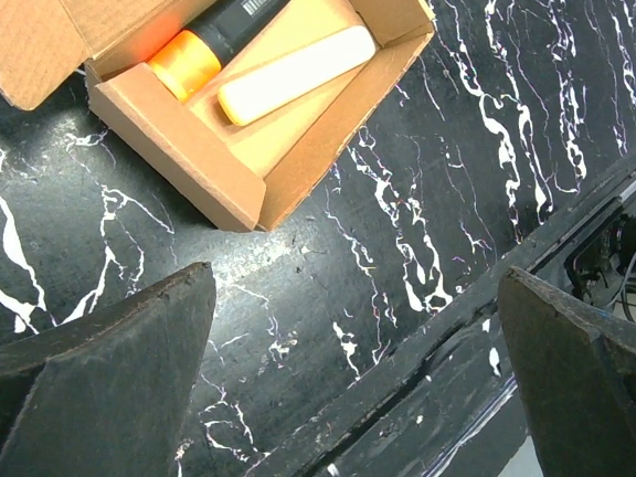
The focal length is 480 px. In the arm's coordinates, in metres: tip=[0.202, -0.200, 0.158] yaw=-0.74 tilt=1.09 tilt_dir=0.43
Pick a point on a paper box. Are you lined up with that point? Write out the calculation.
Paper box: pixel (56, 8)
Where the gripper would land if lowered straight down: (205, 264)
Error right in the image ≈ -0.079 m
Error up in the image ≈ 0.093 m
Image right, in the arm's axes = (cos(yaw), sin(yaw)) = (cos(-0.74), sin(-0.74)) = (0.738, -0.674)
Image up, in the arm's axes = (-sin(yaw), cos(yaw)) = (0.674, 0.738)
Move = error right × image right + error up × image up = -0.079 × (0.738, -0.674) + 0.093 × (0.674, 0.738) = (0.004, 0.122) m
Goal = tip + move = (0.202, -0.200) + (0.004, 0.122) = (0.206, -0.078) m
Distance to move = √(0.004² + 0.122²) = 0.122 m
Lined up (within 0.02 m)? 0.122 ≥ 0.02, so no
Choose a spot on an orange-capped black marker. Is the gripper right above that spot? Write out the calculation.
Orange-capped black marker: pixel (225, 27)
Where the gripper would land if lowered straight down: (205, 264)
Error right in the image ≈ 0.001 m
Error up in the image ≈ 0.128 m
Image right, in the arm's axes = (cos(yaw), sin(yaw)) = (cos(-0.74), sin(-0.74)) = (0.738, -0.674)
Image up, in the arm's axes = (-sin(yaw), cos(yaw)) = (0.674, 0.738)
Move = error right × image right + error up × image up = 0.001 × (0.738, -0.674) + 0.128 × (0.674, 0.738) = (0.087, 0.094) m
Goal = tip + move = (0.202, -0.200) + (0.087, 0.094) = (0.289, -0.106) m
Distance to move = √(0.087² + 0.094²) = 0.128 m
Lined up (within 0.02 m)? 0.128 ≥ 0.02, so no
